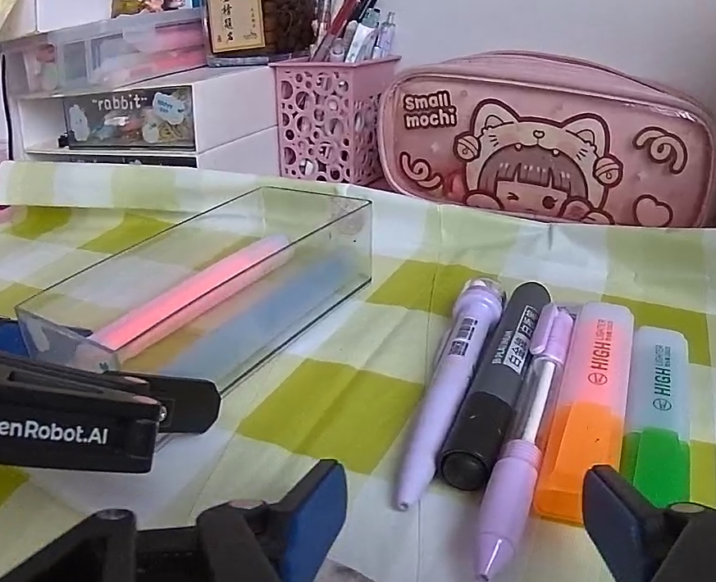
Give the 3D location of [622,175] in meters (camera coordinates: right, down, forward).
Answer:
(0.162, -0.075, 0.352)

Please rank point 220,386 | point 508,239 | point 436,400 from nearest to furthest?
1. point 436,400
2. point 220,386
3. point 508,239

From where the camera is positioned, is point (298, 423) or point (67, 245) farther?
point (67, 245)

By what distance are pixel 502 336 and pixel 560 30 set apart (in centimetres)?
29.6

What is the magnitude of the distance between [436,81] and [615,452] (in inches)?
11.29

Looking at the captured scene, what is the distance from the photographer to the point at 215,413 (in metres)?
0.215

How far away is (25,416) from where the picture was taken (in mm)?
124

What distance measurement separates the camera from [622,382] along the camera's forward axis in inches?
7.98

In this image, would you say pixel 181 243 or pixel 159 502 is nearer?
pixel 159 502

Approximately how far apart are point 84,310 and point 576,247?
10.99 inches

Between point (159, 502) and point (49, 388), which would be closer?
point (49, 388)

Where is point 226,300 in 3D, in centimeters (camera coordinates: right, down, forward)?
(-6.6, 0.4, 30.4)

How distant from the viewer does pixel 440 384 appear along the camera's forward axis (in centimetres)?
21.7

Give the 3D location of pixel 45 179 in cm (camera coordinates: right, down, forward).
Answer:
(-24.8, -8.9, 43.0)

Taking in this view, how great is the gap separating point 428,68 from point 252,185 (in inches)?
5.40

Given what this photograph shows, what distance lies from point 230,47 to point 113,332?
0.299m

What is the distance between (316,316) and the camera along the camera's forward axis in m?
0.294

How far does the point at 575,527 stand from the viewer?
165 millimetres

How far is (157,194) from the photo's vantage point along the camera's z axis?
0.414m

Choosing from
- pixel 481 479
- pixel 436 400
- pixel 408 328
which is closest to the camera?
pixel 481 479

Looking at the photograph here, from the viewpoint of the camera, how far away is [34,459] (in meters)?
0.125

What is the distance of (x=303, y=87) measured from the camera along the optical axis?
1.492 ft

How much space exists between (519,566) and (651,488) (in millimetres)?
46
